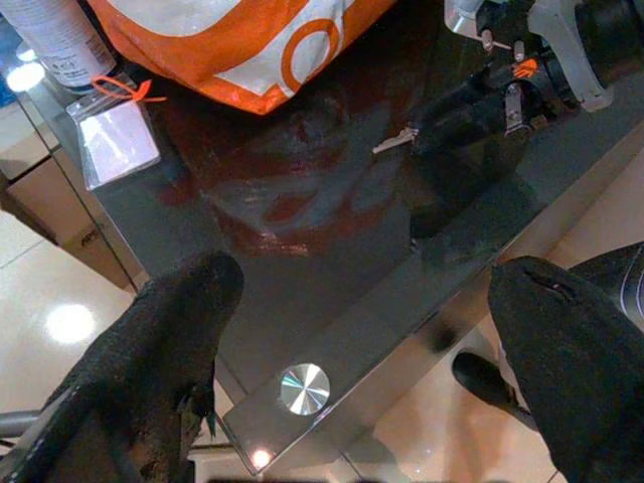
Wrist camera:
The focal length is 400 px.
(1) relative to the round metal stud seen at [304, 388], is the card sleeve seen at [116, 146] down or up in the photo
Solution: up
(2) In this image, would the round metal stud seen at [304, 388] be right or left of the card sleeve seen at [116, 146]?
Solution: right
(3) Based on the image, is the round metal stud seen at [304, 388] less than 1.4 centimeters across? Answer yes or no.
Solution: No
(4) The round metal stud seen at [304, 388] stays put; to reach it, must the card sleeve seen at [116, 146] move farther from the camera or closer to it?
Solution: closer
